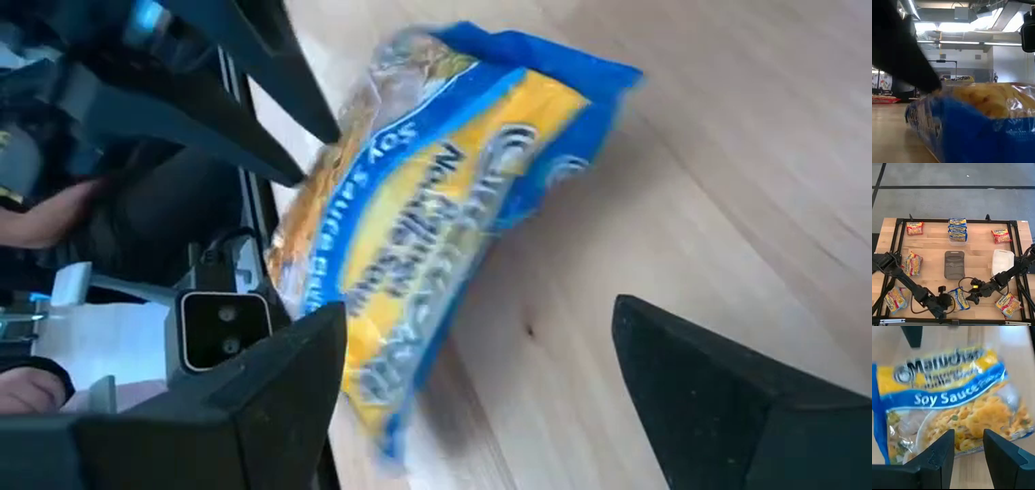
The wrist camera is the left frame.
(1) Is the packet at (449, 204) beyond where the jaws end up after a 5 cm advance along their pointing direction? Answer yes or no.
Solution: No
